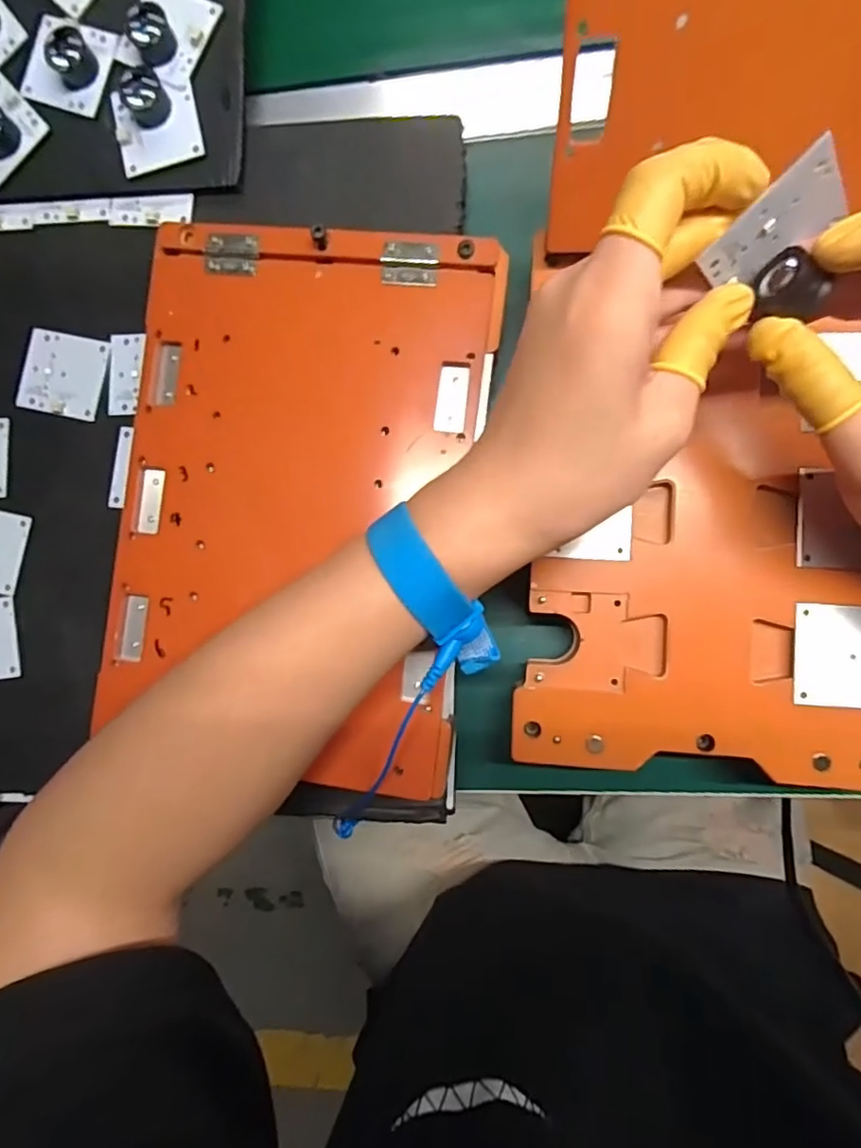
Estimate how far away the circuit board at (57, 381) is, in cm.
31.7
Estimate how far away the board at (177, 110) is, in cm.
30.1
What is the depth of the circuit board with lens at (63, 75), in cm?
30.6
